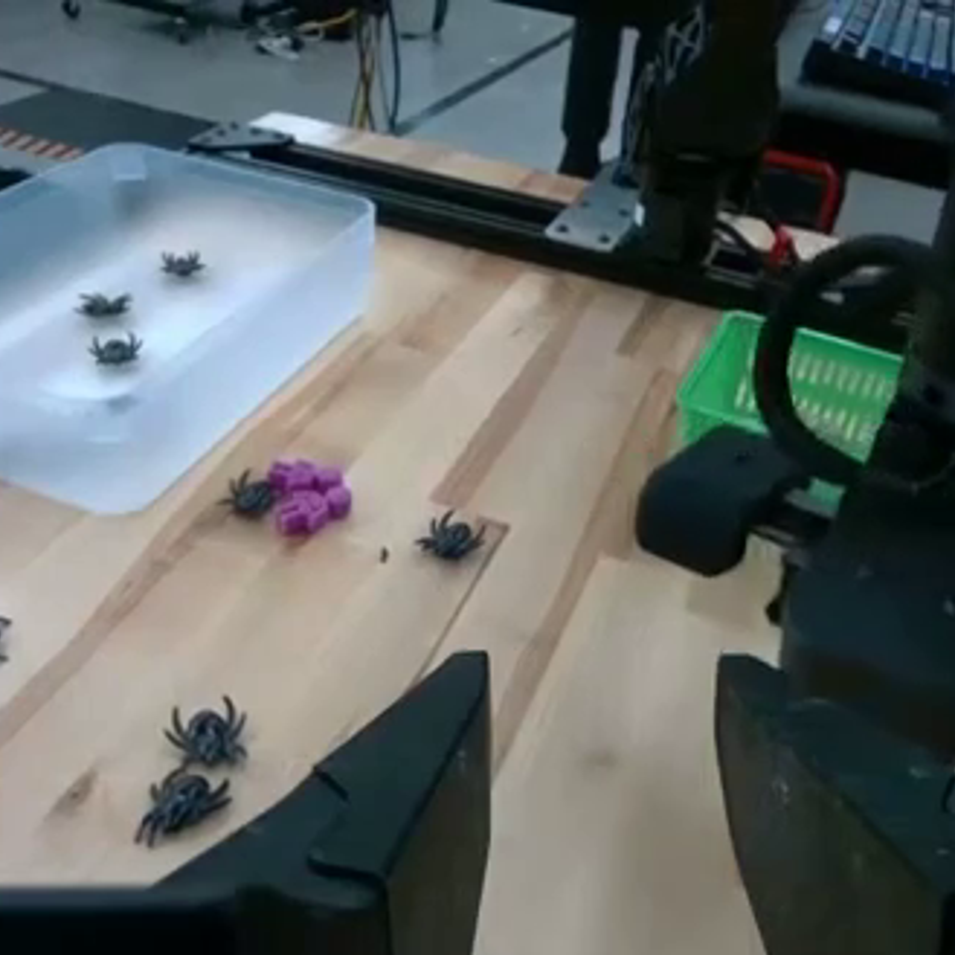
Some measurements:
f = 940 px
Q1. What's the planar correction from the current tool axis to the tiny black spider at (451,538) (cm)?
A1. To line the gripper up with the tiny black spider at (451,538) in its own frame, it should move 4.3 cm left and 9.3 cm down.

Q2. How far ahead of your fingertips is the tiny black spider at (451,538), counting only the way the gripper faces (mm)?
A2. The tiny black spider at (451,538) is 302 mm ahead.

